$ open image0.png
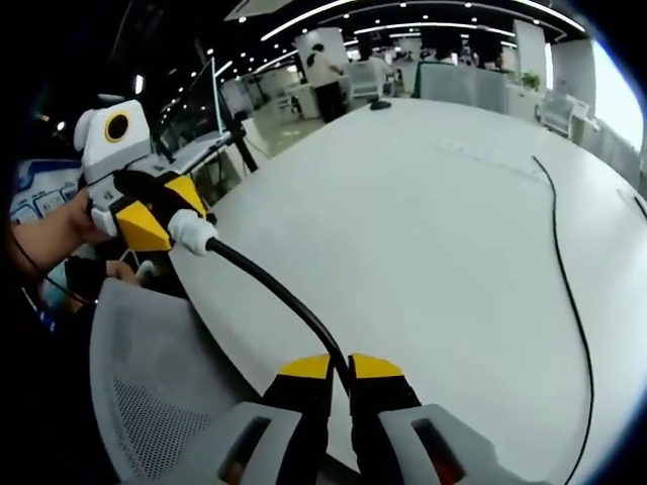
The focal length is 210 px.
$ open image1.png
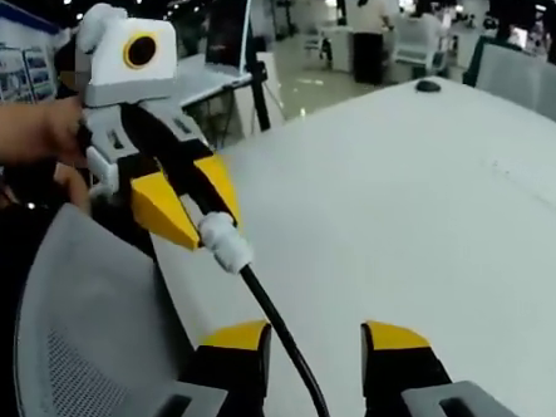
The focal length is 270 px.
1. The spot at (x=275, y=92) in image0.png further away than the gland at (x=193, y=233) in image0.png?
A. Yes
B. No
A
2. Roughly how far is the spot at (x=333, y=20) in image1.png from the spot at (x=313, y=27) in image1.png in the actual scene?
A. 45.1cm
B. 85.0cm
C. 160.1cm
A
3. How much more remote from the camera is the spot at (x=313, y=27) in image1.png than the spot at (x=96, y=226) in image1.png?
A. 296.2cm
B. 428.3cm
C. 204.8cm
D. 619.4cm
B
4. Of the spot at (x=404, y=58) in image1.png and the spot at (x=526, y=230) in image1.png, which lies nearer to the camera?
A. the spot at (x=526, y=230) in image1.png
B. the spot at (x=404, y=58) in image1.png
A
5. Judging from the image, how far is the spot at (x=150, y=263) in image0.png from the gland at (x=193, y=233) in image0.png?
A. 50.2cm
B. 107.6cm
B
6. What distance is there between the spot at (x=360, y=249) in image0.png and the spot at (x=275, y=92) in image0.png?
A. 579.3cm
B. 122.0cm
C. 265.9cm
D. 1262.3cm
A
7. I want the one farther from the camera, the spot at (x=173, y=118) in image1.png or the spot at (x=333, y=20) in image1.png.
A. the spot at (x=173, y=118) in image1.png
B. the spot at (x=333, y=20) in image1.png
B
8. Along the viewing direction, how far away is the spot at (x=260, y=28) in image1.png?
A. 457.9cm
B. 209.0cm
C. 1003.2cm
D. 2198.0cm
A
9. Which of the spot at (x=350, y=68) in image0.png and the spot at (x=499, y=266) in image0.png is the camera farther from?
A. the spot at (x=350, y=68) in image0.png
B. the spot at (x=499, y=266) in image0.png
A
